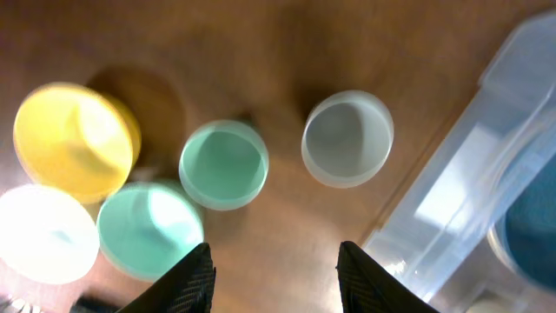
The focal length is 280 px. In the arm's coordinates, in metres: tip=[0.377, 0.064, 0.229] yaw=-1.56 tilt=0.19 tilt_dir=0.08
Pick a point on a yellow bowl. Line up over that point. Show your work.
Yellow bowl: at (72, 133)
Going straight down, the gripper lands at: (281, 131)
Gap right in the image ≈ -0.244 m
Gap up in the image ≈ -0.004 m
Image right, in the arm's axes = (cos(yaw), sin(yaw)) = (cos(-1.56), sin(-1.56)) = (0.011, -1.000)
Image up, in the arm's axes = (-sin(yaw), cos(yaw)) = (1.000, 0.011)
Move = gap right × image right + gap up × image up = -0.244 × (0.011, -1.000) + (-0.004) × (1.000, 0.011) = (-0.007, 0.244) m
New position = tip + move = (0.377, 0.064) + (-0.007, 0.244) = (0.370, 0.308) m
Distance to move = √((-0.007)² + 0.244²) = 0.244 m
Lined up to begin with (within 0.02 m)? 0.244 ≥ 0.02, so no
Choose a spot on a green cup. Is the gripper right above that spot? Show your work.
Green cup: at (149, 222)
Going straight down, the gripper lands at: (281, 131)
Gap right in the image ≈ -0.167 m
Gap up in the image ≈ -0.120 m
Image right, in the arm's axes = (cos(yaw), sin(yaw)) = (cos(-1.56), sin(-1.56)) = (0.011, -1.000)
Image up, in the arm's axes = (-sin(yaw), cos(yaw)) = (1.000, 0.011)
Move = gap right × image right + gap up × image up = -0.167 × (0.011, -1.000) + (-0.120) × (1.000, 0.011) = (-0.122, 0.166) m
New position = tip + move = (0.377, 0.064) + (-0.122, 0.166) = (0.255, 0.230) m
Distance to move = √((-0.122)² + 0.166²) = 0.206 m
Lined up (within 0.02 m)? 0.206 ≥ 0.02, so no
